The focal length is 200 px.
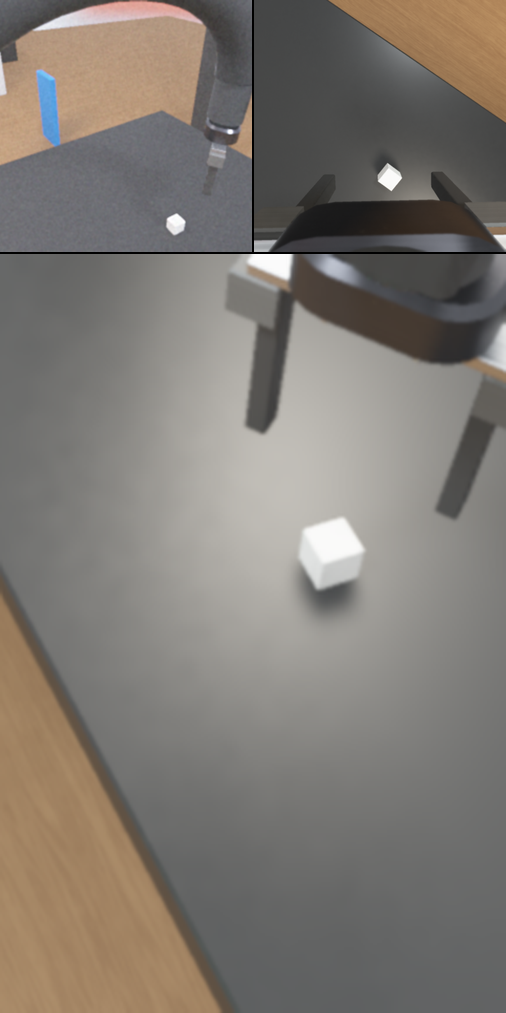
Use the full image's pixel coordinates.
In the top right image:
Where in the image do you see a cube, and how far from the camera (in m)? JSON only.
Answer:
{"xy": [389, 176], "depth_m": 0.266}

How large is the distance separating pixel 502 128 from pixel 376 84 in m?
0.187

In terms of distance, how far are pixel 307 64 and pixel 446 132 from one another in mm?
210

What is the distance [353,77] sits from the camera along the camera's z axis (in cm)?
27.0

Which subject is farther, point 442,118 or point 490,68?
point 490,68

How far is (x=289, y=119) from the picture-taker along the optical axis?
27.4cm

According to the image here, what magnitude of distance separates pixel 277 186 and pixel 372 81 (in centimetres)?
19.9

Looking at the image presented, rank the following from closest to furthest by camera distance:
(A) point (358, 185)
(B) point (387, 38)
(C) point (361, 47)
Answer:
1. (C) point (361, 47)
2. (A) point (358, 185)
3. (B) point (387, 38)

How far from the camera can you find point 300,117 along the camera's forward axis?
274 mm

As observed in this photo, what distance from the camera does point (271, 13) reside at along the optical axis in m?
0.257

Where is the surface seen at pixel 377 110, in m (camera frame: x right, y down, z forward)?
(-0.003, -0.022, 0.277)

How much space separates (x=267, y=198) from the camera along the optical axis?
287mm

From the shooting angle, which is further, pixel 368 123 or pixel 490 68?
pixel 490 68

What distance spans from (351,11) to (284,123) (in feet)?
2.599

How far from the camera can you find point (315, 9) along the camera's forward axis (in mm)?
258

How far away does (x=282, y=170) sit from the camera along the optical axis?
0.283 m

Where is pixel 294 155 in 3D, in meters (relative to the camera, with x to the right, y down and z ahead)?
(-0.119, 0.041, 0.281)

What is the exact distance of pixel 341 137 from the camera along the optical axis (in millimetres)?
280
